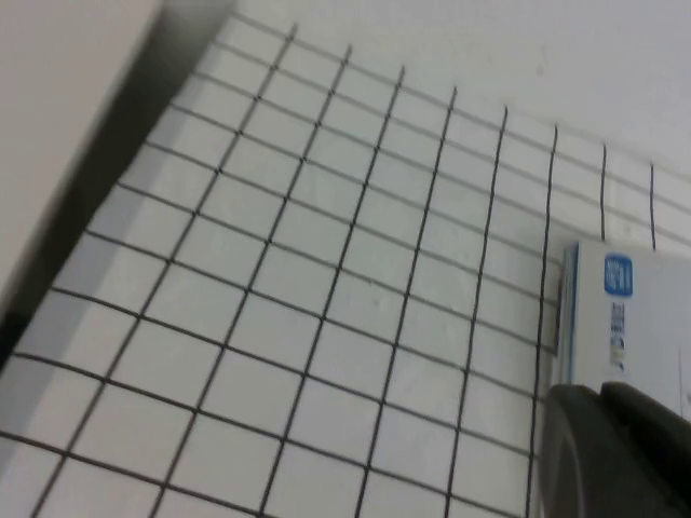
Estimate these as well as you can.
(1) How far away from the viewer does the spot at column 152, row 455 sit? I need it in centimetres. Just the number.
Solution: 33.4
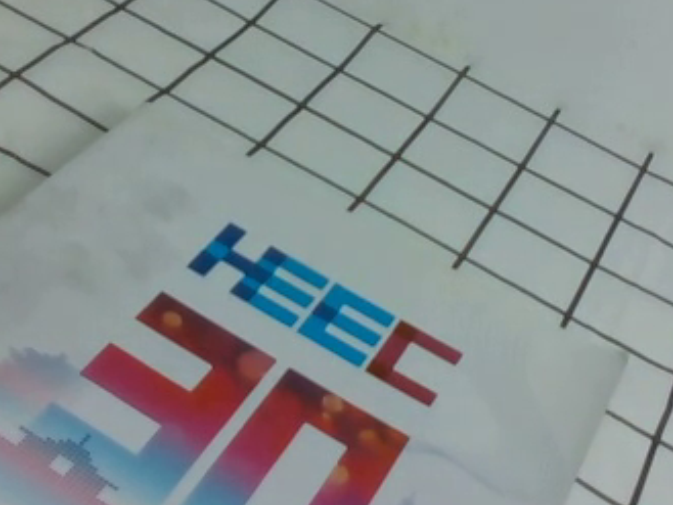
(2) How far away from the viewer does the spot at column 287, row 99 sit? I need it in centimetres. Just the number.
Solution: 55.4
